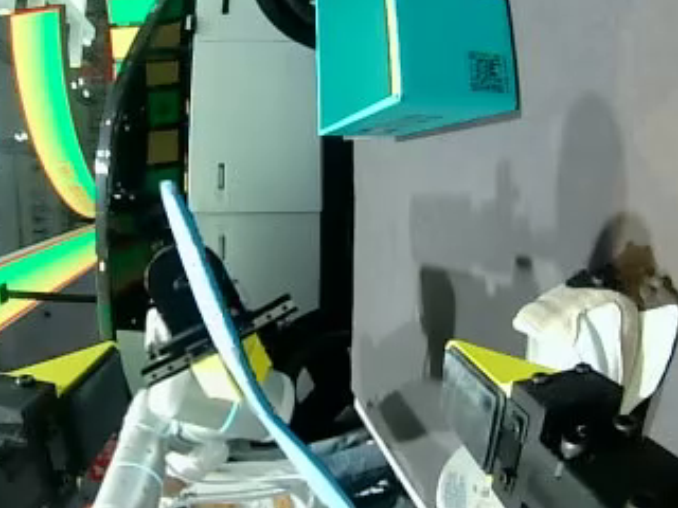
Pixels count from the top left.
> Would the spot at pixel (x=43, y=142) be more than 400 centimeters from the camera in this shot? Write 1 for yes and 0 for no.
1
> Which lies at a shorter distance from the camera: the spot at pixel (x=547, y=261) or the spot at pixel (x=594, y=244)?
spot at pixel (x=594, y=244)
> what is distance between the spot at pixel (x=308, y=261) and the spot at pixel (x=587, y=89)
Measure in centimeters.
251.0
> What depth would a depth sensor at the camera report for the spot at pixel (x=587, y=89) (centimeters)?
32.8
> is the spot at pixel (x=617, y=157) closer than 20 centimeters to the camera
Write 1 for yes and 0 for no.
0
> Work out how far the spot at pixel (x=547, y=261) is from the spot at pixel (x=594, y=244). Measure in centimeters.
6.8
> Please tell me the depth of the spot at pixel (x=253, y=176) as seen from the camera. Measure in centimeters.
260.4
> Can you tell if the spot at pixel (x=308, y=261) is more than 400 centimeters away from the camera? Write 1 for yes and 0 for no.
0
